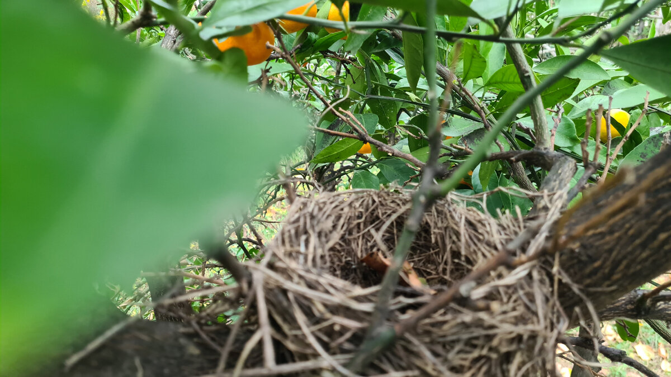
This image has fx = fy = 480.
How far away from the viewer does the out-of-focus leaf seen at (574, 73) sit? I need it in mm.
469 millimeters

